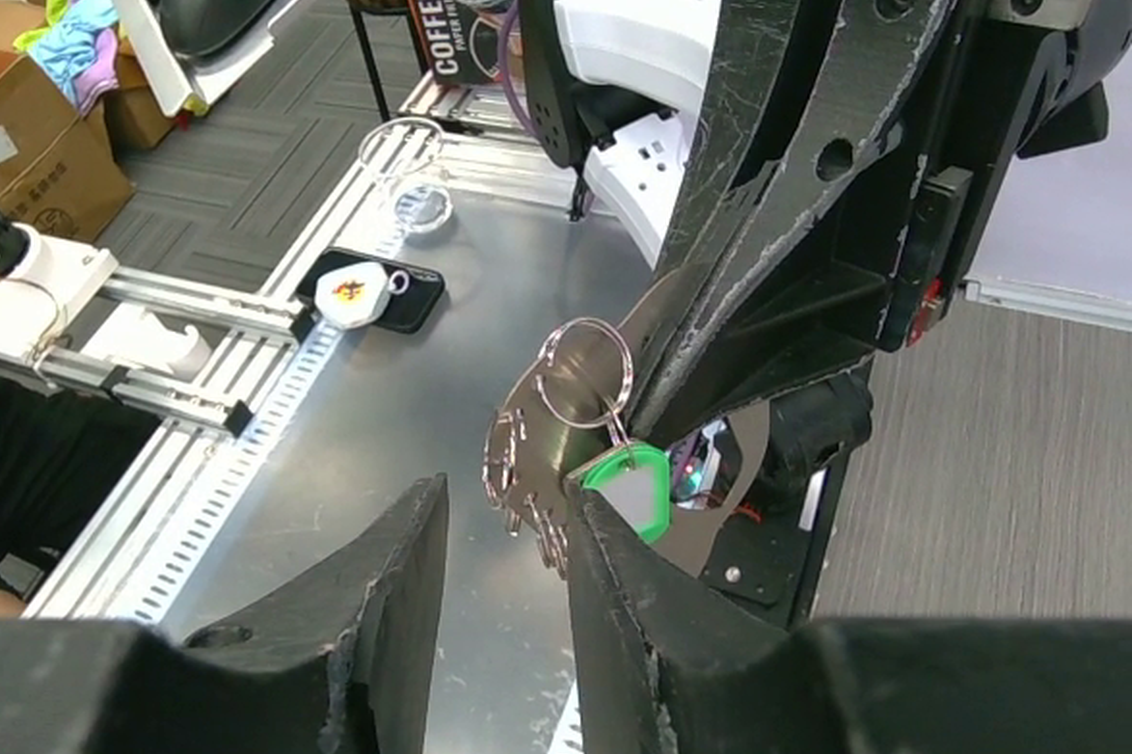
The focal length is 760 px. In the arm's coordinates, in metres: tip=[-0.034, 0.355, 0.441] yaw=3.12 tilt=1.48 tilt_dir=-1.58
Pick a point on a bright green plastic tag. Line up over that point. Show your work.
Bright green plastic tag: pixel (633, 475)
Going straight down, the gripper lands at: (516, 534)
Offset right in the image ≈ 0.027 m
Offset up in the image ≈ 0.017 m
Image right, in the arm's axes = (cos(yaw), sin(yaw)) = (cos(3.12), sin(3.12)) = (-1.000, 0.022)
Image up, in the arm's axes = (-sin(yaw), cos(yaw)) = (-0.022, -1.000)
Move = offset right * image right + offset up * image up = 0.027 * (-1.000, 0.022) + 0.017 * (-0.022, -1.000) = (-0.027, -0.016) m
New position = tip + move = (-0.034, 0.355) + (-0.027, -0.016) = (-0.061, 0.339) m
Length of the move = sqrt((-0.027)^2 + (-0.016)^2) = 0.031 m
Lined up to begin with (within 0.02 m)? 0.031 >= 0.02, so no
